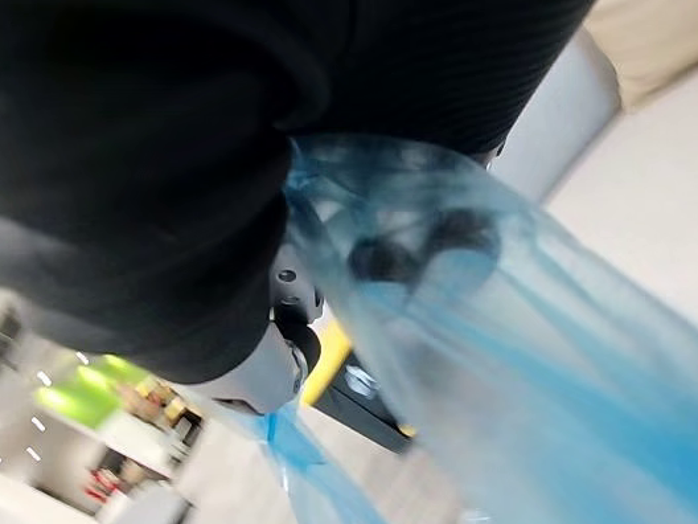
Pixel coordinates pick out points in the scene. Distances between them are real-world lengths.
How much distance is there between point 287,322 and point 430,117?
0.081 m

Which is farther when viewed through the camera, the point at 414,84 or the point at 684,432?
the point at 684,432

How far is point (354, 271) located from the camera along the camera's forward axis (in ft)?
0.371

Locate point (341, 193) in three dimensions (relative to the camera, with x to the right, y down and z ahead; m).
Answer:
(-0.002, -0.016, 0.098)

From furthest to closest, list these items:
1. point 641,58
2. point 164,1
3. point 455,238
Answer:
point 641,58
point 455,238
point 164,1

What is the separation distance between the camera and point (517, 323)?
0.157m

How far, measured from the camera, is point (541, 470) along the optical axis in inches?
6.22

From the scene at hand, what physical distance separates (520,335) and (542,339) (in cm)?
1.4

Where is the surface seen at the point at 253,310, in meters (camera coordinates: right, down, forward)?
(-0.019, 0.009, 0.077)

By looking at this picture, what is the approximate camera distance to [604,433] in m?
0.159

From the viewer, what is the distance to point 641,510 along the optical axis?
152 millimetres

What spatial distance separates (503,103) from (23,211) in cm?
7.3

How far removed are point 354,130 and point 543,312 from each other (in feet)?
0.420

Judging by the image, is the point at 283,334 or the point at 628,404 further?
the point at 628,404

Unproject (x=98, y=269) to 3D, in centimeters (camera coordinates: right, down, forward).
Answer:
(-3.3, 0.1, 5.2)

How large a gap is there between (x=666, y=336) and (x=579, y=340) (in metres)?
0.065

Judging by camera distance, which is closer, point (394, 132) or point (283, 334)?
point (394, 132)

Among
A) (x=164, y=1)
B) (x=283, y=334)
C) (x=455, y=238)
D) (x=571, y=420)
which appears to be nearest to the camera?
(x=164, y=1)

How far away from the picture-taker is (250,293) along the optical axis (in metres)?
0.072

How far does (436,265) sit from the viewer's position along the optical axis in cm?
11.5

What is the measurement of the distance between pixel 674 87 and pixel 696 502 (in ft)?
1.856

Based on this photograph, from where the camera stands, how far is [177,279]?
0.059 m

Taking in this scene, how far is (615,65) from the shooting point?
0.630 metres
